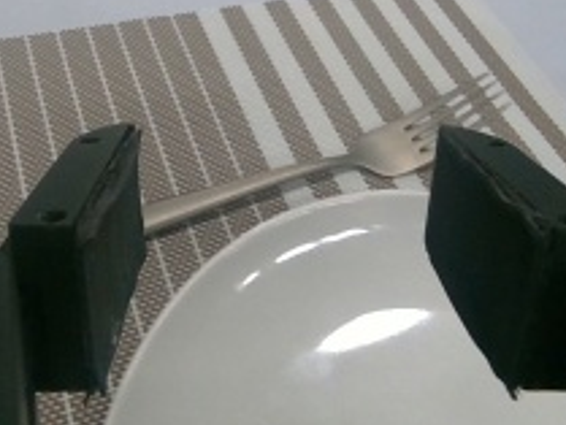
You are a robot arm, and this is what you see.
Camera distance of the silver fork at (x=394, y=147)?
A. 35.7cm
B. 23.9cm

B

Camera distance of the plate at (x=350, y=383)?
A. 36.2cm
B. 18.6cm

B

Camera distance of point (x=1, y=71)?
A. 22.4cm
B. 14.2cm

A

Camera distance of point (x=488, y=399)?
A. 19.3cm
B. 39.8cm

A

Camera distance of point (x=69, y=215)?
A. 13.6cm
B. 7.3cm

B

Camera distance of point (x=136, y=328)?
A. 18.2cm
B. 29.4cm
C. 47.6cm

A

